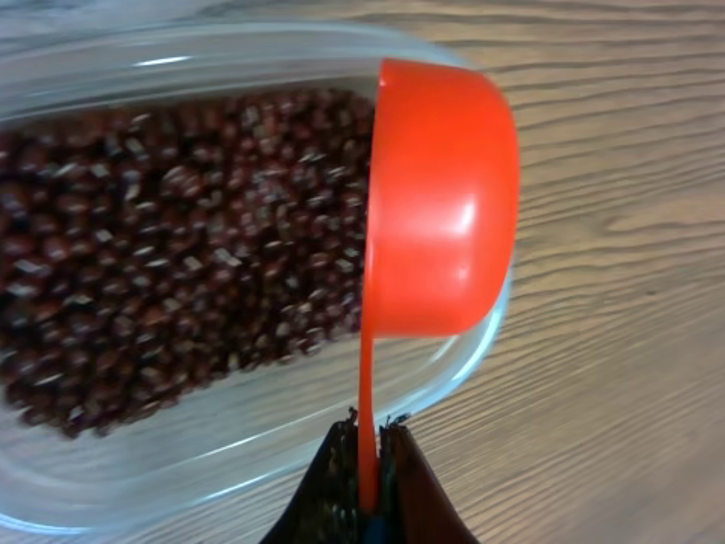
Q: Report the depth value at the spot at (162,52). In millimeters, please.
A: 165 mm.
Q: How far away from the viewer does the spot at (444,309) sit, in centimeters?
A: 9.8 cm.
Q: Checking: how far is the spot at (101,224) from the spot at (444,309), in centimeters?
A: 9.5 cm.
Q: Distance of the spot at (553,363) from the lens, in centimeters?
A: 30.5 cm.
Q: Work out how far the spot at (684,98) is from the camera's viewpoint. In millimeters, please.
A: 282 mm.
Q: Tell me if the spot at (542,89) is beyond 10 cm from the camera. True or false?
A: True.
